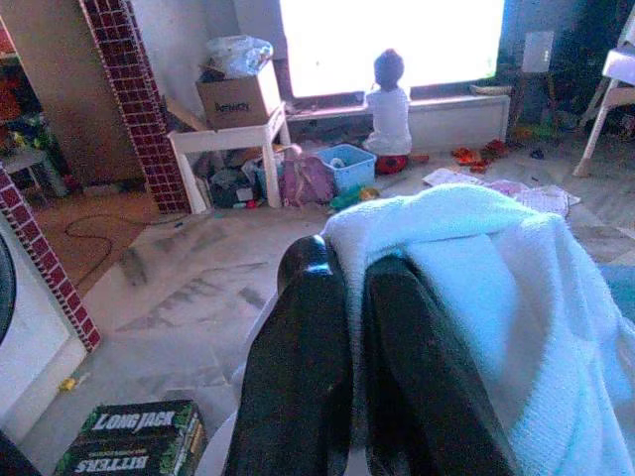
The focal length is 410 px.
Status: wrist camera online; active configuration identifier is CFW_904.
Which has more distance from the camera: the cloth at (x=495, y=287) or pixel (x=36, y=444)?
pixel (x=36, y=444)
What's the depth to pixel (x=398, y=202)? I need it in centimeters. Digits only.
9.1
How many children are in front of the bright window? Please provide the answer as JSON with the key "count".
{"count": 1}
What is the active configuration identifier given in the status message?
The active configuration identifier is CFW_904.
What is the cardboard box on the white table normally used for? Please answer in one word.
Storage
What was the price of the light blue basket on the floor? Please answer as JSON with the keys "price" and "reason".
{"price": null, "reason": "The price cannot be determined from the photo."}
